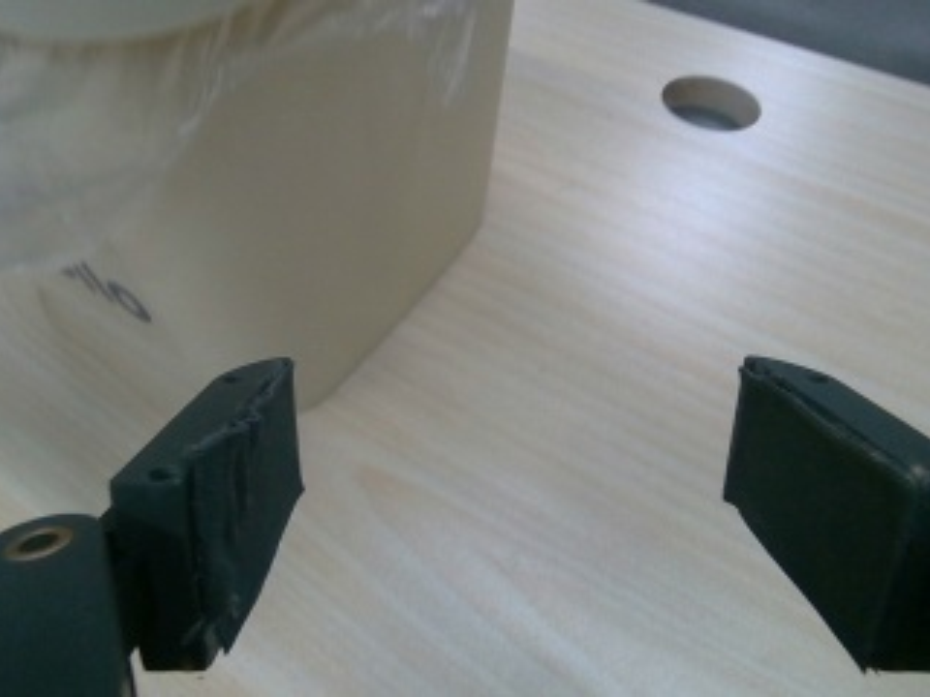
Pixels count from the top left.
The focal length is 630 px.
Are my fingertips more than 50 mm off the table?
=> yes
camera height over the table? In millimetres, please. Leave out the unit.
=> 183
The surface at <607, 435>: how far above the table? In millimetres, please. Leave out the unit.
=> 0
